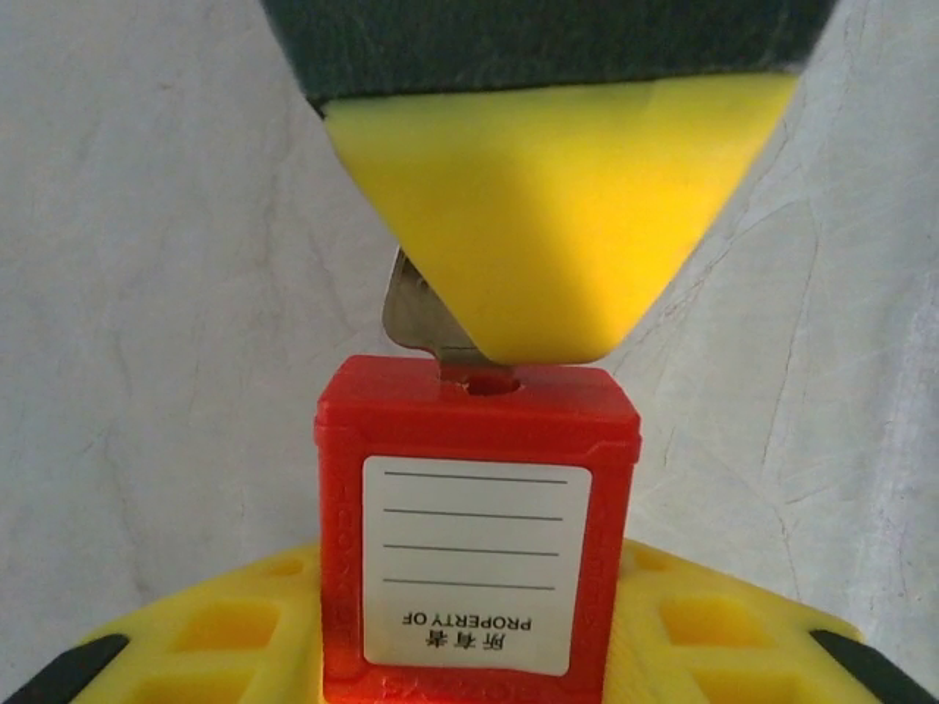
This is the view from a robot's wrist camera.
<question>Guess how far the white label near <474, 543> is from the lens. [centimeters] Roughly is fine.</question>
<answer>It's about 7 cm away.</answer>
